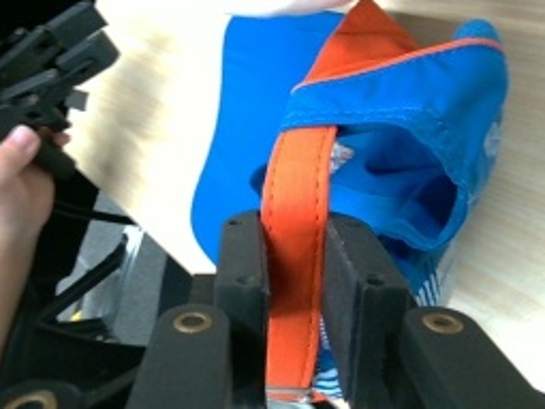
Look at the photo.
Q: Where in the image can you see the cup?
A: no cup in this image
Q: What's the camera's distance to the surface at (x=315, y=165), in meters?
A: 0.11 m
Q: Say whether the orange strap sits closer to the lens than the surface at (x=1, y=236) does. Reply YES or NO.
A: YES
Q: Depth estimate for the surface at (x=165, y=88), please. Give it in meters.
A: 0.39 m
